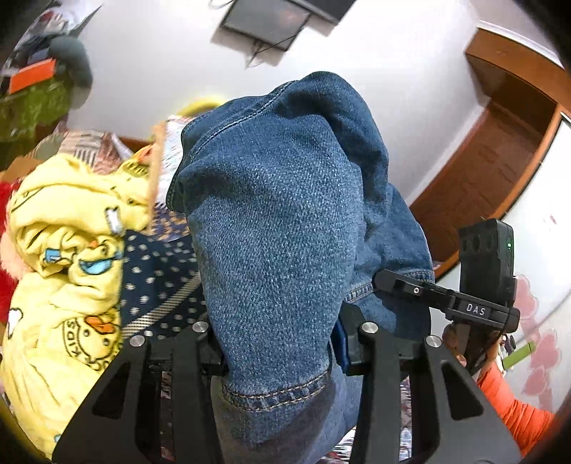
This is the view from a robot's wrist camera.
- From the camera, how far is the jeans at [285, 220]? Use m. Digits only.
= 0.075
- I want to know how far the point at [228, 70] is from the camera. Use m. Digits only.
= 0.951
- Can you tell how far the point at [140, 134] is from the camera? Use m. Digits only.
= 1.046
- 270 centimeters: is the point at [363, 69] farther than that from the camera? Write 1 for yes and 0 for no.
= 0
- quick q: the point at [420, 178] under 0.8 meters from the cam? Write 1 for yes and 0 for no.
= 0
